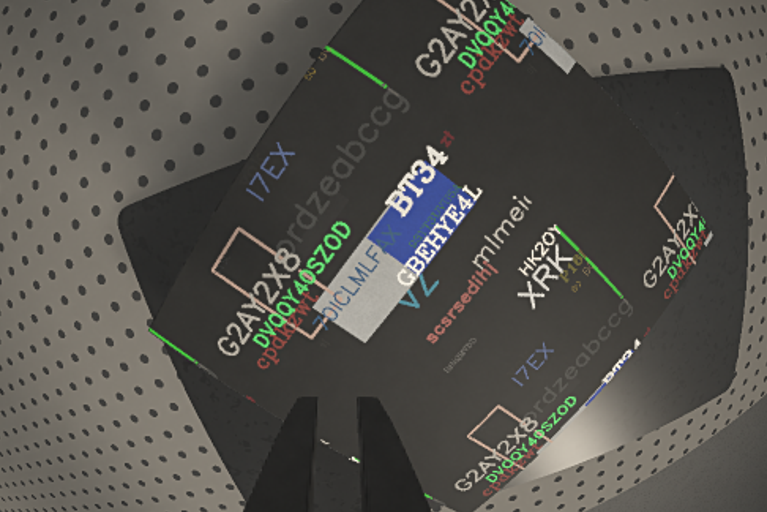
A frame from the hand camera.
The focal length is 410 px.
Prompt: In the gripper's frame, what is the left/right and up/down move toward point (322, 504)?
1) left by 1 cm; down by 11 cm 2) left by 1 cm; up by 11 cm
Response: 1

Prompt: Quick one: lateral offset from the jaws to the box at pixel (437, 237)?
1) left by 3 cm 2) right by 3 cm
Response: 2

Prompt: Is the closest approach of the TCP's axis to point (434, 302) within 5 cm?
1) No 2) Yes
Response: 2

Prompt: Point (538, 95): left or right of the hand?
1) right 2) left
Response: 1

Prompt: Need the vertical delta between the gripper's pointing axis and the box in end-effector coordinates.
1) up by 4 cm 2) down by 4 cm
Response: 1

Prompt: Estimate the camera's range to the box.
1) 22 cm 2) 13 cm 3) 8 cm 4) 38 cm
Response: 2

